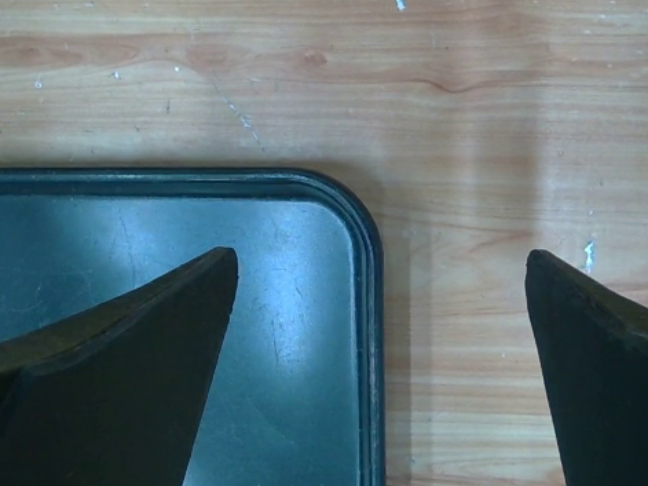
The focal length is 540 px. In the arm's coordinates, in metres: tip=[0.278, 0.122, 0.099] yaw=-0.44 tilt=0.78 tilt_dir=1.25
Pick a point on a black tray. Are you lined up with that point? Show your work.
Black tray: pixel (288, 452)
Going straight down, the gripper lands at: (408, 220)
Error right in the image: about -0.056 m
Error up in the image: about -0.113 m
Image right, in the arm's axes = (cos(yaw), sin(yaw)) = (cos(-0.44), sin(-0.44)) = (0.905, -0.426)
Image up, in the arm's axes = (-sin(yaw), cos(yaw)) = (0.426, 0.905)
Move = error right * image right + error up * image up = -0.056 * (0.905, -0.426) + (-0.113) * (0.426, 0.905) = (-0.099, -0.078) m
New position = tip + move = (0.278, 0.122) + (-0.099, -0.078) = (0.179, 0.044) m
Distance to move = sqrt((-0.099)^2 + (-0.078)^2) = 0.126 m
Lined up (within 0.02 m)? 0.126 >= 0.02, so no
